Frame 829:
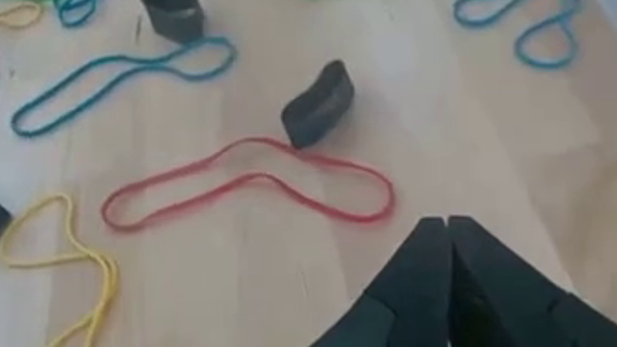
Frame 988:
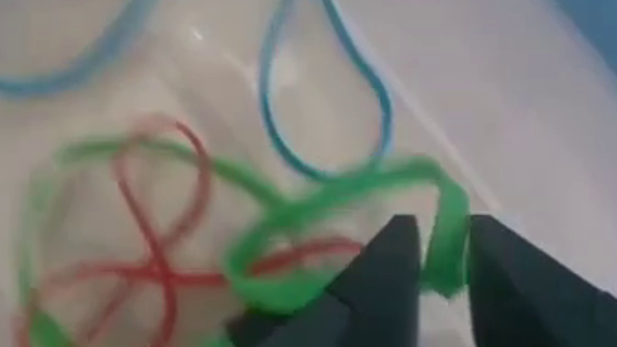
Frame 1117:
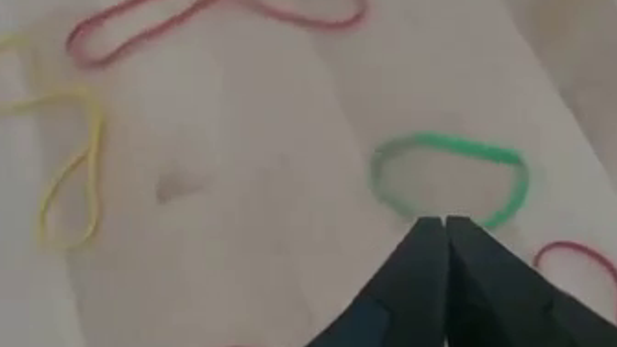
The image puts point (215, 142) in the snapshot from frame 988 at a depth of 14.1cm.
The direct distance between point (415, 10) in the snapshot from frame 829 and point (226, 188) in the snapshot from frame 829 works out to 16.5cm.
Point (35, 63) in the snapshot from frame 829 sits 42.5cm from the camera.
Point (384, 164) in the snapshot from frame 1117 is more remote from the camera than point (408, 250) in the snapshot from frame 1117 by 17.2cm.
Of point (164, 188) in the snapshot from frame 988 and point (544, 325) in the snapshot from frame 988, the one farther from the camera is point (164, 188) in the snapshot from frame 988.
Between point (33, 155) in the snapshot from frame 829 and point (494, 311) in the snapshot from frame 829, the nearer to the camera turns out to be point (494, 311) in the snapshot from frame 829.
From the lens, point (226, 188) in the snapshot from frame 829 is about 31.8cm away.
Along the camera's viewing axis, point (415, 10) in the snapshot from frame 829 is 37.0cm out.
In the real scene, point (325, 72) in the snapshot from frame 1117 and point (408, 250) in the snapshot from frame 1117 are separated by 20.3cm, point to point.
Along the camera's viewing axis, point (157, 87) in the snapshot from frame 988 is 14.4cm out.
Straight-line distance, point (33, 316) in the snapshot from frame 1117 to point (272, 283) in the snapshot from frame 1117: 10.5cm.
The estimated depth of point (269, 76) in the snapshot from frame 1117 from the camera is 29.1cm.
